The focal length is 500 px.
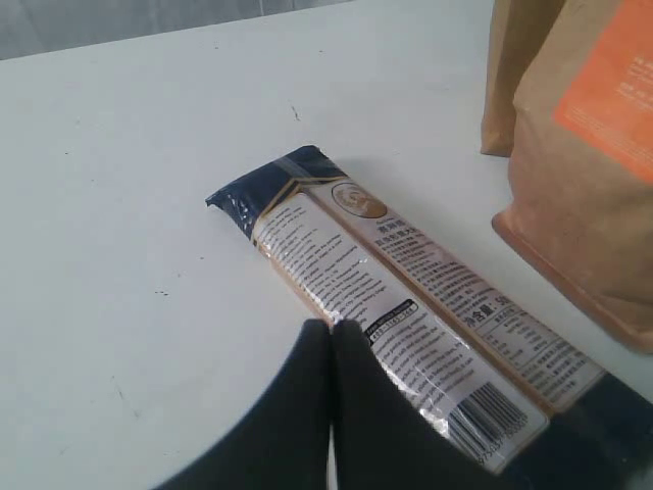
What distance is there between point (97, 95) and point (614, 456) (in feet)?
1.797

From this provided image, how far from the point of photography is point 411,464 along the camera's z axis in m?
0.064

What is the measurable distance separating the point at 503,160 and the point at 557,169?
0.138 m

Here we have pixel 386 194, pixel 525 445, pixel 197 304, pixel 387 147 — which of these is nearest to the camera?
pixel 525 445

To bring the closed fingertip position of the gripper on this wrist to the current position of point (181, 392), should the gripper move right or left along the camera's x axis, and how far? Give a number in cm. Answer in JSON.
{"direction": "left", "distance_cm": 7.7}

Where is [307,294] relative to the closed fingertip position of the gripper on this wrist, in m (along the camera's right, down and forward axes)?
(-0.011, 0.009, 0.167)

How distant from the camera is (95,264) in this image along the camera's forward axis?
345 mm

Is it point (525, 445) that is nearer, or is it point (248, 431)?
point (248, 431)

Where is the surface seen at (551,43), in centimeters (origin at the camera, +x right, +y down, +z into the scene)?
(11.5, -9.1, 25.8)

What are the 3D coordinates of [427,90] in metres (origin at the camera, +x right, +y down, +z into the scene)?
(0.102, -0.132, 0.504)

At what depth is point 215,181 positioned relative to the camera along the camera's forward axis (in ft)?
1.344

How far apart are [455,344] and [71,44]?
73.0cm

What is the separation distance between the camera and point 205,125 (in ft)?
1.578

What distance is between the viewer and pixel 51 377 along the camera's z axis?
0.916 ft

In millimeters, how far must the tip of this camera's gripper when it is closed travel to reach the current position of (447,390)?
128

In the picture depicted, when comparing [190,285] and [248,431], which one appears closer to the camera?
[248,431]

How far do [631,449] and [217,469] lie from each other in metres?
0.203

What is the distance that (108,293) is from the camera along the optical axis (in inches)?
12.76

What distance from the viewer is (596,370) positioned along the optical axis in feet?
0.764

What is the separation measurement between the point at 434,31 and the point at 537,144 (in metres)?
0.391

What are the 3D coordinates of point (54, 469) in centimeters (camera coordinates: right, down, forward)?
(-12.8, 11.7, 24.1)

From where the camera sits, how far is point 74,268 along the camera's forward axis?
344 mm

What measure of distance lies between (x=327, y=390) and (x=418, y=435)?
0.81 inches

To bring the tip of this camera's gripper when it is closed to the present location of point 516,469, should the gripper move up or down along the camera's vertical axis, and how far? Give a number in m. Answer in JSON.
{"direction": "down", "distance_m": 0.065}

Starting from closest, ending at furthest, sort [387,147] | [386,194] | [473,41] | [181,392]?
[181,392] → [386,194] → [387,147] → [473,41]

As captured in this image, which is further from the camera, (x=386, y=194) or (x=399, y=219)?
(x=386, y=194)

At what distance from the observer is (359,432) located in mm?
72
